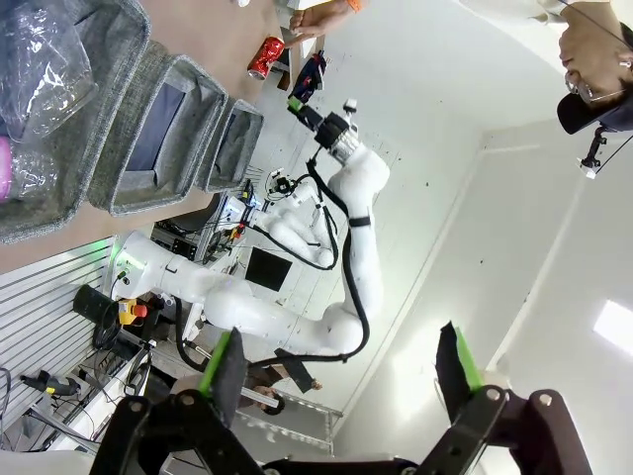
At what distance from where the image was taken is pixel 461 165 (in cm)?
377.3

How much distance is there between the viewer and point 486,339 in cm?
234.9

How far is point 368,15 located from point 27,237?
2.897m

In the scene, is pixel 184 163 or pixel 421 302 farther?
pixel 421 302

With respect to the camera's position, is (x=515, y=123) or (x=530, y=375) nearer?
(x=530, y=375)

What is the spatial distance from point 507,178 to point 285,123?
234.0 cm

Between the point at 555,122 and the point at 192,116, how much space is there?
9.791 ft

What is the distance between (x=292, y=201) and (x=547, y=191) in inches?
74.36

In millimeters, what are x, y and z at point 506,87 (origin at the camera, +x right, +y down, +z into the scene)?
(1525, -1269, 2471)

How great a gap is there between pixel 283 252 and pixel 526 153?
237.2 centimetres

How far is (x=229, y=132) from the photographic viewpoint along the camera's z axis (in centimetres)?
93.9

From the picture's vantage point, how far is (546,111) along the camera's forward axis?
2437 millimetres

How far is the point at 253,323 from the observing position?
2.977 ft

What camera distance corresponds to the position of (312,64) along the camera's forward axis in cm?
259.5

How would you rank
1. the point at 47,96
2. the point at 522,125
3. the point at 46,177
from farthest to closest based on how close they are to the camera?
1. the point at 522,125
2. the point at 46,177
3. the point at 47,96

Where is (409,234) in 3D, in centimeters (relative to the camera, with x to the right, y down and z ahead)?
(99.2, -9.7, 389.5)

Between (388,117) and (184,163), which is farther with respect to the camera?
(388,117)

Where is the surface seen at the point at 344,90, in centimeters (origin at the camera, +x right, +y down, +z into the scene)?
(26.4, -165.8, 367.1)

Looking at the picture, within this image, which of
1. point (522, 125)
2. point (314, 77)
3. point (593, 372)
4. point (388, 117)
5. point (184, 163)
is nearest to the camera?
point (184, 163)

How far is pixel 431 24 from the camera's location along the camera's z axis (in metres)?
2.146

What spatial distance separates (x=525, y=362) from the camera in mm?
1874

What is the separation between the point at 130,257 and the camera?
0.887m

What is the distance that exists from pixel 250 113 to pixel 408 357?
10.103ft
